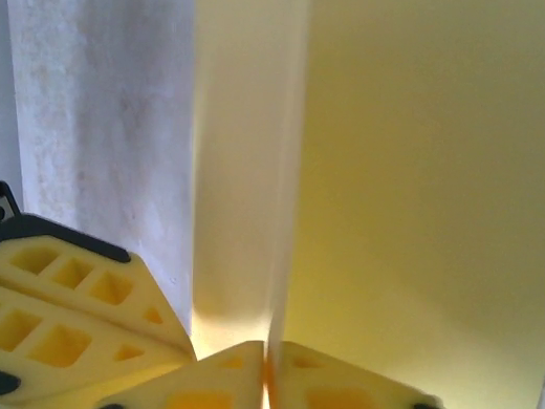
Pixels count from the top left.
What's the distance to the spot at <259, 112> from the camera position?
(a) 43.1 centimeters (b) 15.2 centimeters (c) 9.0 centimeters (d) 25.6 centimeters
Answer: b
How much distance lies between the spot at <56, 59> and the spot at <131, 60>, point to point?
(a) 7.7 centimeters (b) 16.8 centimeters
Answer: b
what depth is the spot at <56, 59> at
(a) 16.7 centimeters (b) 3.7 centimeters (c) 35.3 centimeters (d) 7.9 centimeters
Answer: c
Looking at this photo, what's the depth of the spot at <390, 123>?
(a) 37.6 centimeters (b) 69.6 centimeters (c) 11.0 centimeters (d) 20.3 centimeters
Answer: c
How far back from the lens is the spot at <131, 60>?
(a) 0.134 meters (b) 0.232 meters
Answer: b
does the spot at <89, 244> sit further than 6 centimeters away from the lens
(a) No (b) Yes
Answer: b
